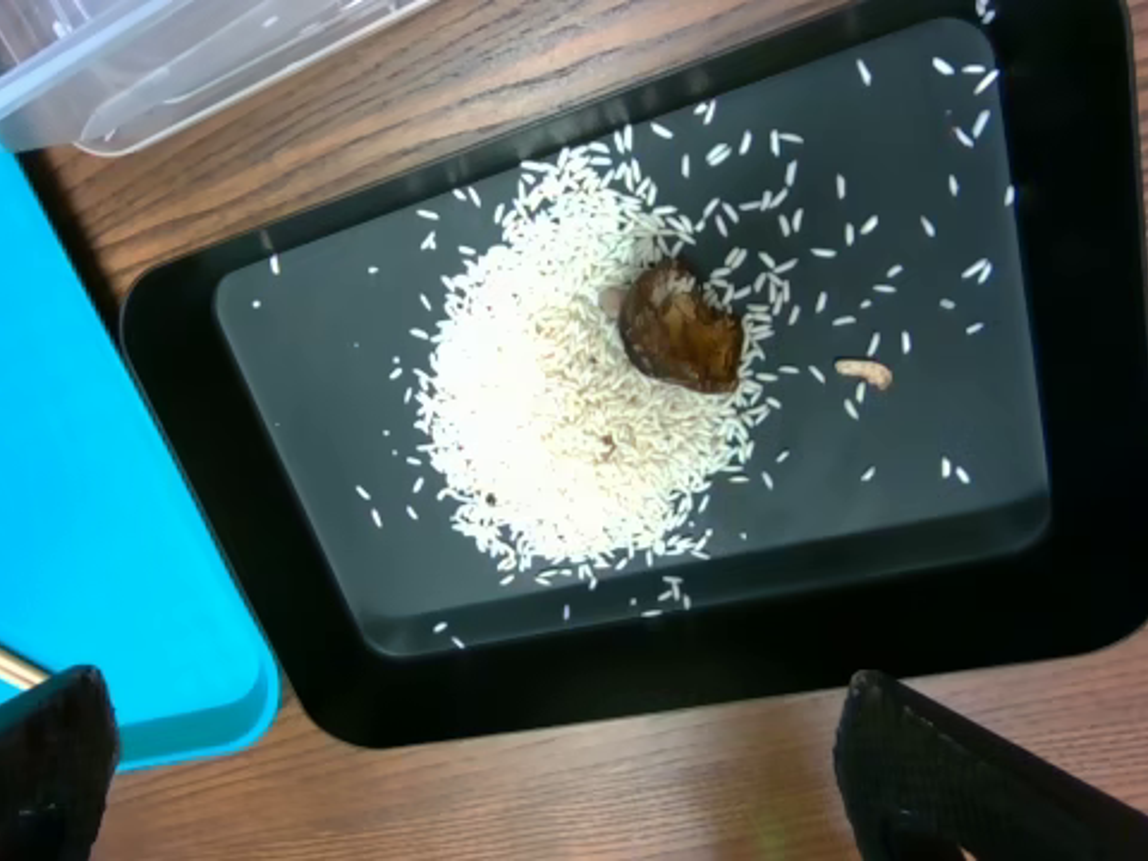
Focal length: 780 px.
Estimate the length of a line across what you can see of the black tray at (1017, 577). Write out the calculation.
Real span ≈ 27.9 cm
Opposite edges: (168, 436), (1147, 304)
Span in the image = √((1147 − 168)² + (436 − 304)²) = 988 px
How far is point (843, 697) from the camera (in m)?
0.286
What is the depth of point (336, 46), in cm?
23.6
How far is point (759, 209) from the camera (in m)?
0.227
